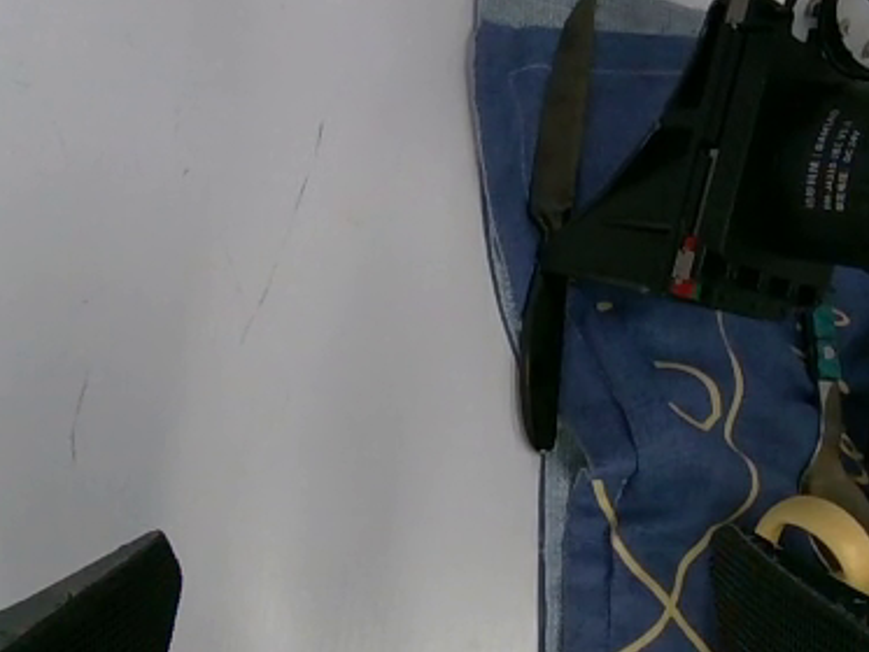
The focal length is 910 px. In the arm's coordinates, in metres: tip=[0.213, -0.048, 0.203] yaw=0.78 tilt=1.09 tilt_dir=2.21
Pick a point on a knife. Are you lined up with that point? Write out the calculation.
Knife: pixel (562, 129)
Where the gripper would land if lowered vertically: (315, 586)
Error right in the picture ≈ 0.097 m
Error up in the picture ≈ 0.188 m
Picture right, in the arm's axes = (cos(yaw), sin(yaw)) = (cos(0.78), sin(0.78)) = (0.711, 0.703)
Picture up, in the arm's axes = (-sin(yaw), cos(yaw)) = (-0.703, 0.711)
Move = error right × picture right + error up × picture up = 0.097 × (0.711, 0.703) + 0.188 × (-0.703, 0.711) = (-0.063, 0.202) m
New position = tip + move = (0.213, -0.048) + (-0.063, 0.202) = (0.150, 0.154) m
Length of the move = √((-0.063)² + 0.202²) = 0.212 m
Lined up (within 0.02 m)? 0.212 ≥ 0.02, so no
